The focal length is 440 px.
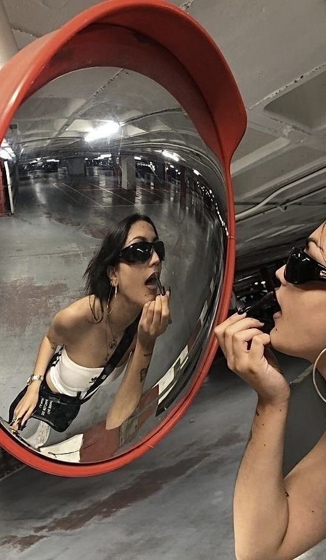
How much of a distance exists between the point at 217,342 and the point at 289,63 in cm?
51

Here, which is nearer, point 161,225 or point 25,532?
point 161,225

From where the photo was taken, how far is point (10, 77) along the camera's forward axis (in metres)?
0.35

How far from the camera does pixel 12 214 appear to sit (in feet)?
1.33

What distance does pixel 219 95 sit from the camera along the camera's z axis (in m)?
0.54

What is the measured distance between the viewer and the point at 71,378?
0.48m

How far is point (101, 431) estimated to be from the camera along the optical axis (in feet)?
1.71

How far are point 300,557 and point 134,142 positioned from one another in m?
1.30

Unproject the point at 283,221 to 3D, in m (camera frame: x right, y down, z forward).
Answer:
(0.58, -0.28, 2.10)

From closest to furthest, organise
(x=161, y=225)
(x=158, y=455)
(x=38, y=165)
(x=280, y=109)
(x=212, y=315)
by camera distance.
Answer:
1. (x=38, y=165)
2. (x=161, y=225)
3. (x=212, y=315)
4. (x=280, y=109)
5. (x=158, y=455)

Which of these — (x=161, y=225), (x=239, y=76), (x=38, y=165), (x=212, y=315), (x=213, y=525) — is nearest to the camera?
(x=38, y=165)

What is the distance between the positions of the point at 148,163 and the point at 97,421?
0.30m

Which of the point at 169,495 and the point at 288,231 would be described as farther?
the point at 288,231

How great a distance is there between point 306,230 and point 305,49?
2.07 metres

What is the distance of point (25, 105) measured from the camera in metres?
0.38

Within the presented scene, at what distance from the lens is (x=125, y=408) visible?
53cm

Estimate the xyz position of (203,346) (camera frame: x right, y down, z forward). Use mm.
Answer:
(57, 93, 614)

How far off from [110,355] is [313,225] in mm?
2289

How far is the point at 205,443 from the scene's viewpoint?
1.65 meters

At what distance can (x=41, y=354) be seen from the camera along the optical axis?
0.45m

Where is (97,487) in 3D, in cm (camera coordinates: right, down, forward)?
(-23, 72, 152)

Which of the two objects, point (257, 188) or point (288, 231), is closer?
point (257, 188)

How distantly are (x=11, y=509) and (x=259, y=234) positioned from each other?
1.59 m
